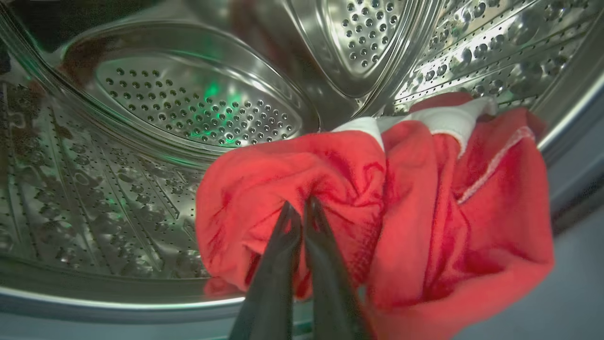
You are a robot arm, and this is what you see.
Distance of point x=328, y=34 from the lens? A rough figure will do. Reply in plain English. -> Point x=328, y=34 sits 0.29m from the camera.
